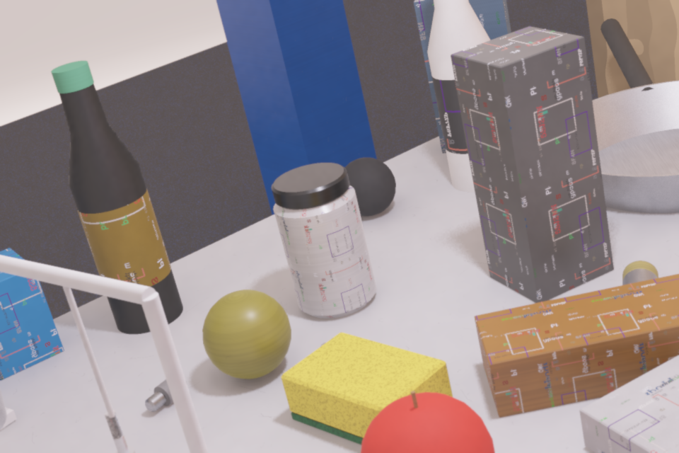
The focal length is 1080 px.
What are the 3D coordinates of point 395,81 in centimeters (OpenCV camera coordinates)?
(23.0, -60.0, 449.8)

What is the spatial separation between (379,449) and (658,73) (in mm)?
830

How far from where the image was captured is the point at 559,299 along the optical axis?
2.438 feet

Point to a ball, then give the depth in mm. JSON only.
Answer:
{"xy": [371, 185], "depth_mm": 1020}

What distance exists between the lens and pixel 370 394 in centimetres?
69.4

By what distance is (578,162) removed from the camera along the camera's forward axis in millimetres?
806

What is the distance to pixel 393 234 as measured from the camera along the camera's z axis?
1003 millimetres

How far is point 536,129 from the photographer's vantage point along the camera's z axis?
78.1 centimetres

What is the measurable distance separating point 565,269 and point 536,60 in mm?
166

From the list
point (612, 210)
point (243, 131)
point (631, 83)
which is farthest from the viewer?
point (243, 131)

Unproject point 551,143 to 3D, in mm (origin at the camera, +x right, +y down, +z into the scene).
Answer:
(154, -61, 790)

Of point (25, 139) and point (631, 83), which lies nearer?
point (631, 83)

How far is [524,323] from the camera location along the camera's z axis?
28.53 inches

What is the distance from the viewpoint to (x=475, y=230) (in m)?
0.97

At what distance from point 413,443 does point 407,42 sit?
179.40 inches

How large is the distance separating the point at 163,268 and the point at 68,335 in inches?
4.41

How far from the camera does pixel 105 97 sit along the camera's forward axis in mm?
5326

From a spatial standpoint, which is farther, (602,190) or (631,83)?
(631,83)
